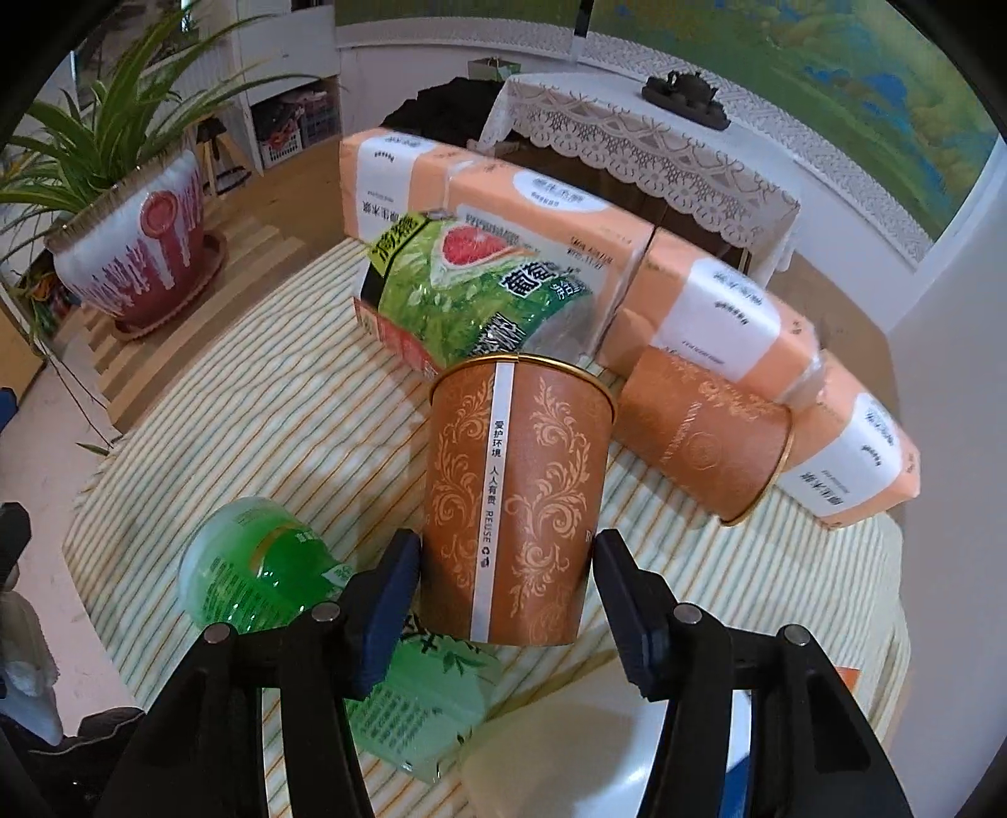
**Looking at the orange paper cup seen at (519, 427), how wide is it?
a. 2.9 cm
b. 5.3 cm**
b

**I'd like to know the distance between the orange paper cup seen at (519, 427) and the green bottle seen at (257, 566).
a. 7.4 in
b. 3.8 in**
b

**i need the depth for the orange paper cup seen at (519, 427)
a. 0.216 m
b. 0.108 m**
b

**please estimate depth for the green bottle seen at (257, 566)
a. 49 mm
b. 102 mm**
b

